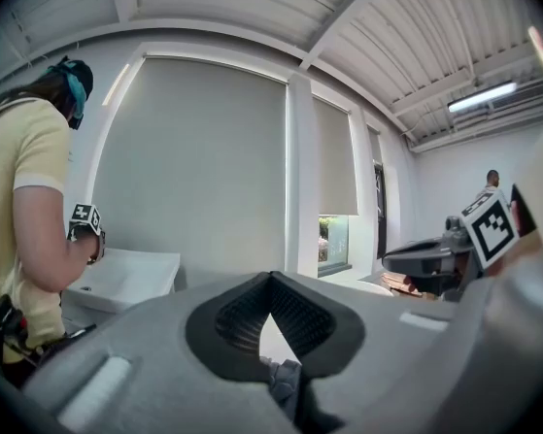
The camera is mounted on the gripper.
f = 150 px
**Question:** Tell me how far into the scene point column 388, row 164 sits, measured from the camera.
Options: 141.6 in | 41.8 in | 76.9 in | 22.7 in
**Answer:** 76.9 in

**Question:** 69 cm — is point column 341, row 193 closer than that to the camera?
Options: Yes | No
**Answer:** No

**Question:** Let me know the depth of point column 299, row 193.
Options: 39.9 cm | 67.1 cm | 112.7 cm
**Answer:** 112.7 cm

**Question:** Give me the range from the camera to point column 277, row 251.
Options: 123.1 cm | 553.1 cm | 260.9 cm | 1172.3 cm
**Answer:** 123.1 cm

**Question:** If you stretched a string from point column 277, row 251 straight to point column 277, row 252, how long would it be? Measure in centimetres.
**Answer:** 0.8 cm.

